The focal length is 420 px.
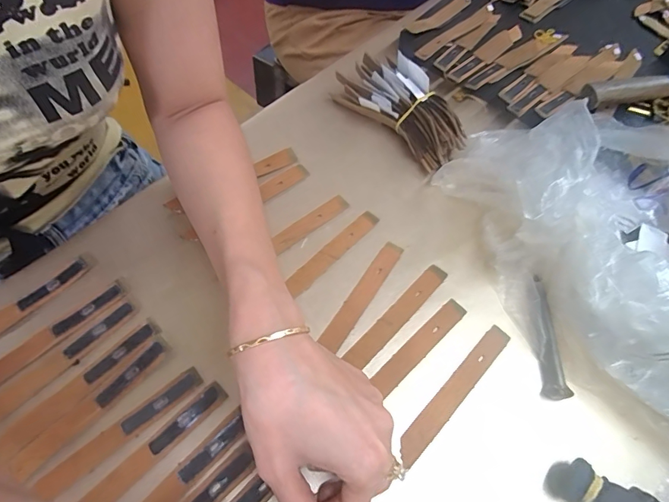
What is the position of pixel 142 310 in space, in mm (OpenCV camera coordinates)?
(-146, 45, 319)

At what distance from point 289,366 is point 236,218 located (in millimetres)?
107

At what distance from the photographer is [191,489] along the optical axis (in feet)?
0.864

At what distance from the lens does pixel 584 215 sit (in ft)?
1.021

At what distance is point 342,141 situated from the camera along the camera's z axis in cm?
42.0

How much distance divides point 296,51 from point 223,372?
55.0 cm

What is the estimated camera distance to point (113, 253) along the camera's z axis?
13.52 inches

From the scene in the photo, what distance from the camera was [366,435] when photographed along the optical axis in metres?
0.221

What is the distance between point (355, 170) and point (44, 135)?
0.804 ft

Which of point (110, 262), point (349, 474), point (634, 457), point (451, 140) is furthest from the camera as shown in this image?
point (451, 140)

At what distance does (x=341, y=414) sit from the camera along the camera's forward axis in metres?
0.221

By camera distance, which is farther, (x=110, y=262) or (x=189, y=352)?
(x=110, y=262)

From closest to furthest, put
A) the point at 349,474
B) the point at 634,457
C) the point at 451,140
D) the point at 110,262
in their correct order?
1. the point at 349,474
2. the point at 634,457
3. the point at 110,262
4. the point at 451,140

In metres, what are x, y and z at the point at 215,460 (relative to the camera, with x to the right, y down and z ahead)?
(-0.077, 0.135, 0.273)

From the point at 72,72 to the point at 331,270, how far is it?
0.216m

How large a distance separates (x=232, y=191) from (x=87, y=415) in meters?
0.179

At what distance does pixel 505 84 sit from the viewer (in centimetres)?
43.3

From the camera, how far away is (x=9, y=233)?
359mm

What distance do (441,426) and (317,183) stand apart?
22.6 cm

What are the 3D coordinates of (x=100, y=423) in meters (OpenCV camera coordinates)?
(-0.156, 0.115, 0.281)

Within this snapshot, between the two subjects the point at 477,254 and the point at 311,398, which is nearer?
the point at 311,398

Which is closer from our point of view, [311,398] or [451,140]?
[311,398]

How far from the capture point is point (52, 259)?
33.3cm
